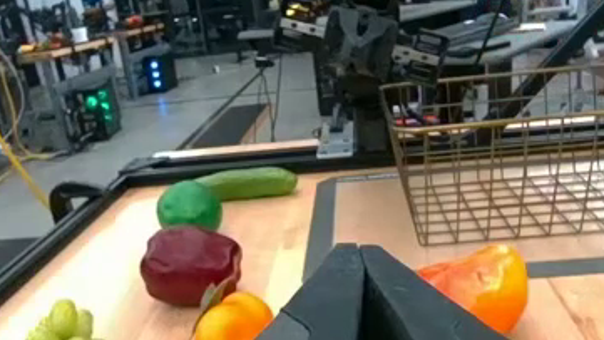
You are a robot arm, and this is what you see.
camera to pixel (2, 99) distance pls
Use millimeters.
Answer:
4542 mm
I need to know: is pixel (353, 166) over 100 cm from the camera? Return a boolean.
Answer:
False
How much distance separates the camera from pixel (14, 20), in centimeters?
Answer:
463.0 cm
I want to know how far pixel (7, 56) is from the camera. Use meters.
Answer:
4.353 m
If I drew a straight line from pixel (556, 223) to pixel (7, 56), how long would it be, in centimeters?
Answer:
472.9 cm
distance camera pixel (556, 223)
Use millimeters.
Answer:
526 mm
